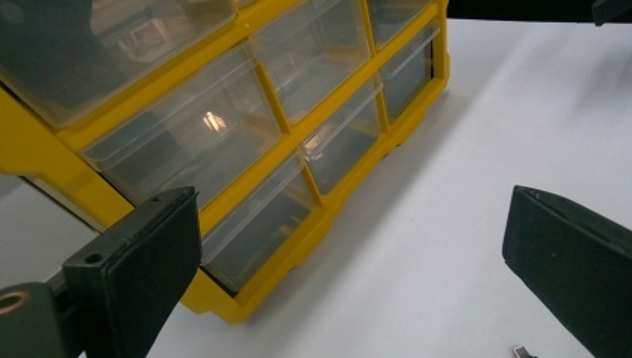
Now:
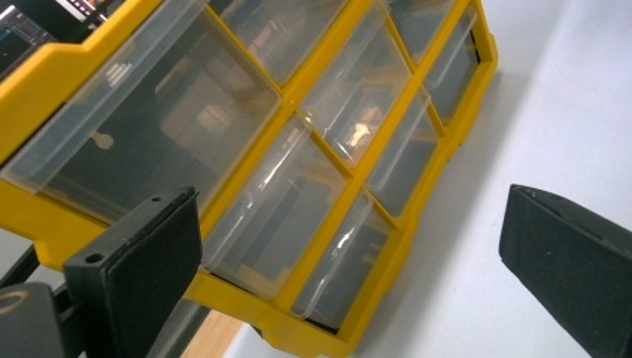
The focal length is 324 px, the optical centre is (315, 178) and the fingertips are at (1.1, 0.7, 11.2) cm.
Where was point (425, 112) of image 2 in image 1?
[374, 99]
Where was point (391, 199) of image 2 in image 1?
[322, 177]
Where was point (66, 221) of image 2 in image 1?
out of view
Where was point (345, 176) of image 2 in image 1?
[282, 130]
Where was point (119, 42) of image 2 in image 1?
out of view
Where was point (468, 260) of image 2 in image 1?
[381, 249]
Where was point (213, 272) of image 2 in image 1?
[102, 172]
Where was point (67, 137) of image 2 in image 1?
out of view
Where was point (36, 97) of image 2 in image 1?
out of view
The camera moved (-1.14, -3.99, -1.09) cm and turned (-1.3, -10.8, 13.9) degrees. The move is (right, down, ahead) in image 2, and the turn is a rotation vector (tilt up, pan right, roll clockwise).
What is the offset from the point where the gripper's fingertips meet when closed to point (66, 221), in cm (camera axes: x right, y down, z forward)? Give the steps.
In image 1: out of view, so can't triangulate
Depth ≈ 13.8 cm
Right of the camera ≈ -10.8 cm
Down from the camera ≈ 1.9 cm
From the fingertips = (right, down, depth) - fingertips = (-10.8, 1.9, 13.8) - (1.1, 0.7, 11.2) = (-11.9, 1.2, 2.6) cm
Between the fingers? no
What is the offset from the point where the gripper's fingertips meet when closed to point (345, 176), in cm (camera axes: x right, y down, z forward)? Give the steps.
In image 1: (282, 130)
Lens distortion: small
Without the rotation = (282, 130) rotated by (1.3, 10.8, -13.9) degrees = (331, 125)
Disparity in y = 125 - 176 = -51 px
Pixels from centre = 125 - 178 = -53 px
Depth = (focal length · move down - pixels from centre · move ahead) / disparity = (324 · (-3.99) - (-53) · (-1.09)) / (-51) = (-1292.76 - 57.77) / (-51) = -1350.53 / (-51) = 26.5 cm
Right of the camera = (x - centre x) · depth / focal length = (345 - 315) · 26.5 / 324 = 2.5 cm
Down from the camera = (y - centre y) · depth / focal length = (176 - 178) · 26.5 / 324 = -0.2 cm
From the fingertips = (right, down, depth) - fingertips = (2.5, -0.2, 26.5) - (1.1, 0.7, 11.2) = (1.4, -0.9, 15.3) cm
Between the fingers? no
